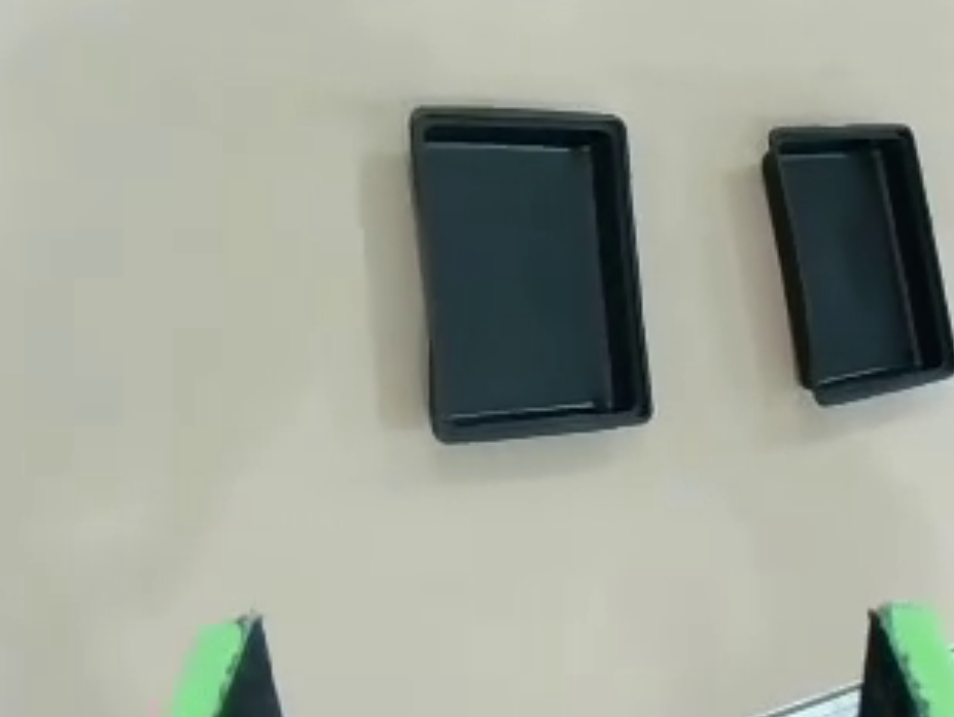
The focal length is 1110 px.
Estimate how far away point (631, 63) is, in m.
0.72
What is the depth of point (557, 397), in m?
0.67
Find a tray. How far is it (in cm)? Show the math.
Pixel: (523, 193)
Edges: (425, 277), (638, 261)
Apparent size = sqrt((638 - 425)^2 + (277 - 261)^2) = 214 px
Real size ≈ 13.0 cm
Depth = focal length * real size / apparent size = 1110 * 13.0 / 214 = 67.4 cm
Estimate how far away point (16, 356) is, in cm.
53.0
